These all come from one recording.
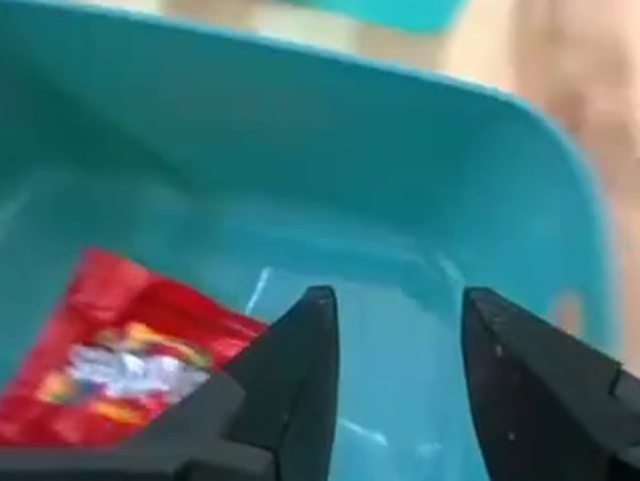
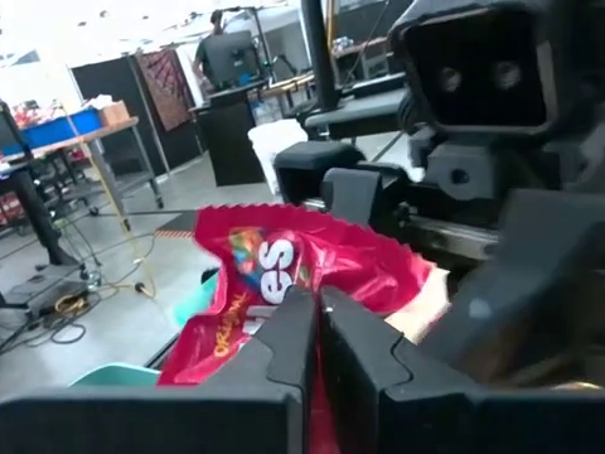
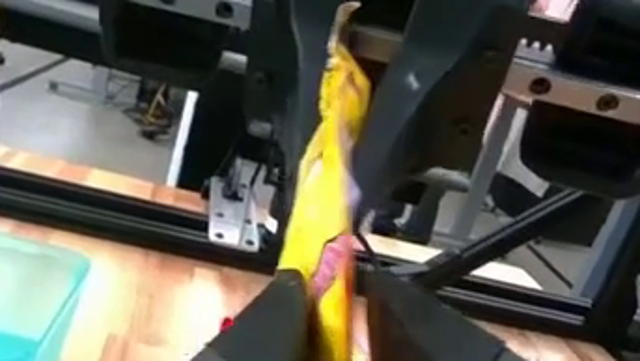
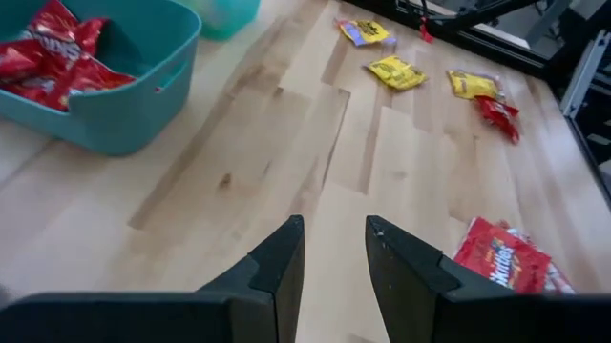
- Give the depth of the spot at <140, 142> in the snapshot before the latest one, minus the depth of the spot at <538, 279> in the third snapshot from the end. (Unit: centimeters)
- 341 centimeters
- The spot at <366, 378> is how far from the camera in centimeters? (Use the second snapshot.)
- ~6 centimeters
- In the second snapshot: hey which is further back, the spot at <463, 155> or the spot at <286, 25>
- the spot at <286, 25>
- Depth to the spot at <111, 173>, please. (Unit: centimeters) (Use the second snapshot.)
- ~424 centimeters
